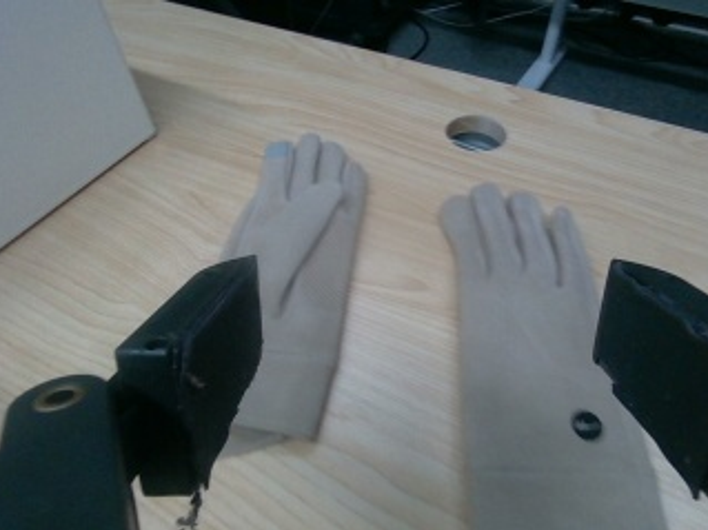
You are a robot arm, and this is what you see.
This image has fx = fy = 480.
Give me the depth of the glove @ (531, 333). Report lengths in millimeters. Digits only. 251
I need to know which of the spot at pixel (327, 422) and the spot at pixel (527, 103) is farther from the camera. spot at pixel (527, 103)
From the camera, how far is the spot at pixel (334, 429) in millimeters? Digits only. 244
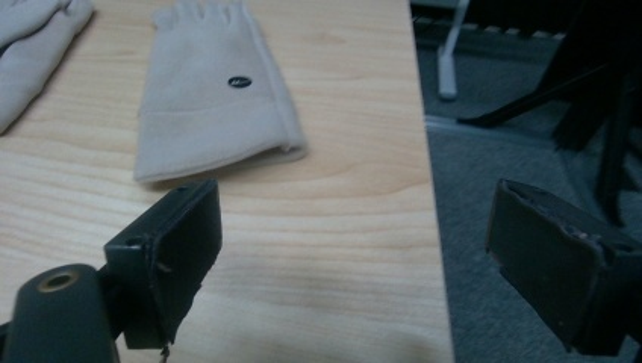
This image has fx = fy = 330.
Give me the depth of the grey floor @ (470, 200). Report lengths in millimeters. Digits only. 983
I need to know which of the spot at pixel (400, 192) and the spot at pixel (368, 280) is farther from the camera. spot at pixel (400, 192)
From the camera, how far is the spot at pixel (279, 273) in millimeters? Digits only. 133
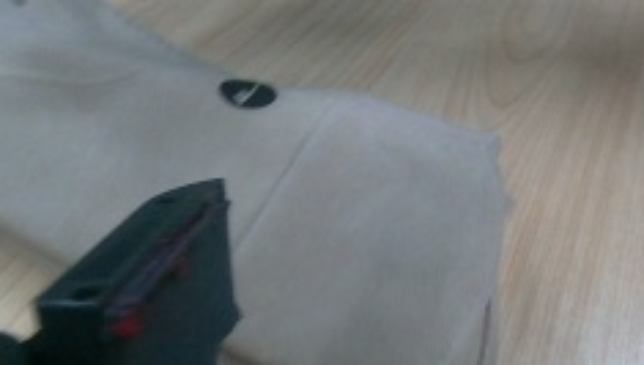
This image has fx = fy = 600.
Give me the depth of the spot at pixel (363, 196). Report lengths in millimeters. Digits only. 162
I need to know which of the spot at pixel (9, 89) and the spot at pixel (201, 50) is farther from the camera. spot at pixel (201, 50)
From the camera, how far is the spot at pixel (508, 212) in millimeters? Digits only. 176
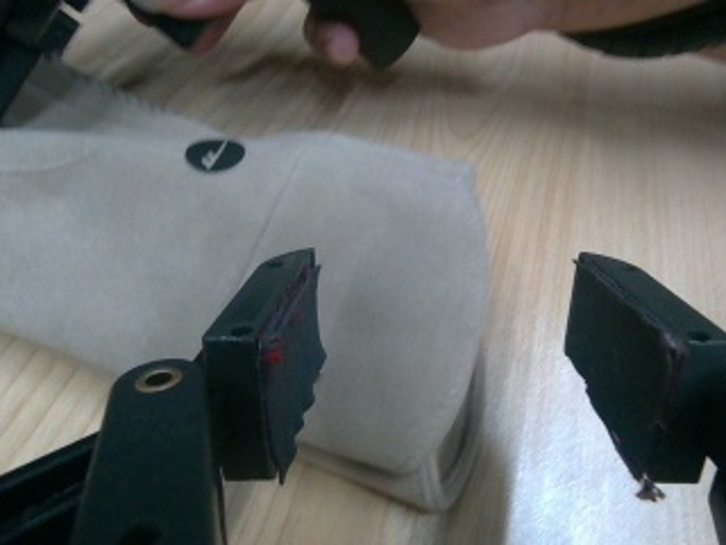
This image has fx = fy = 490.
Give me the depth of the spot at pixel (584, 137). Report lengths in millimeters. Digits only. 192
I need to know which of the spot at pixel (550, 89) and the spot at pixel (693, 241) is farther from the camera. spot at pixel (550, 89)
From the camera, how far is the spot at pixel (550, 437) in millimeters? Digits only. 122
